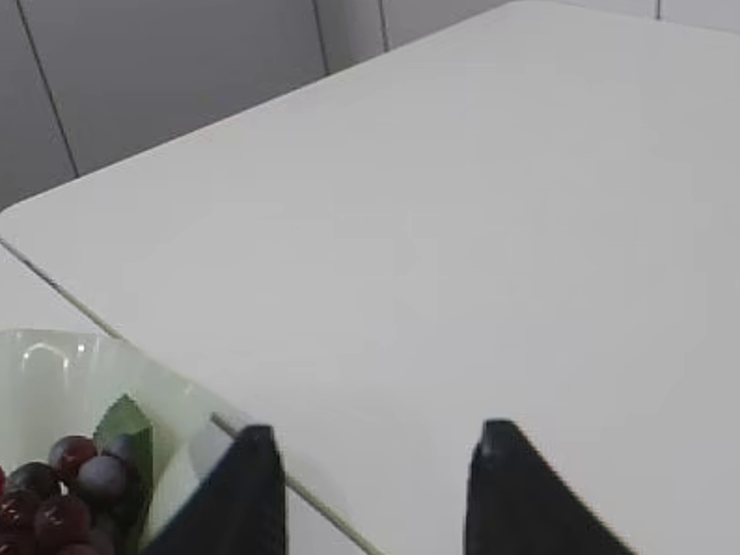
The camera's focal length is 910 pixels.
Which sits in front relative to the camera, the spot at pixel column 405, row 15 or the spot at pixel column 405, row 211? the spot at pixel column 405, row 211
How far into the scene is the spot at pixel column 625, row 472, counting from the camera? 38.4 cm
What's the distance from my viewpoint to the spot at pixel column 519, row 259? 53.3 cm
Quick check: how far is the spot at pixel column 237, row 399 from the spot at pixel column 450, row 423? 11.0 cm
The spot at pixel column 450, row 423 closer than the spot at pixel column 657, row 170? yep
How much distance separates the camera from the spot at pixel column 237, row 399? 46.0 cm
